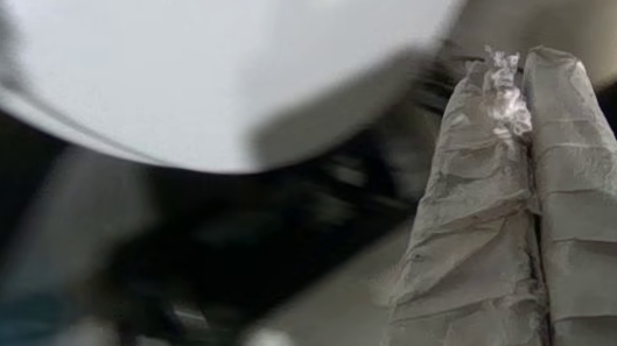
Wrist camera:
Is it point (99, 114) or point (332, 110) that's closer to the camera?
It looks like point (99, 114) is nearer.
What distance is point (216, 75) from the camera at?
0.412 m.
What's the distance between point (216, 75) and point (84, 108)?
It's about 0.068 m.
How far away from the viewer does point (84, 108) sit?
About 0.381 m from the camera.
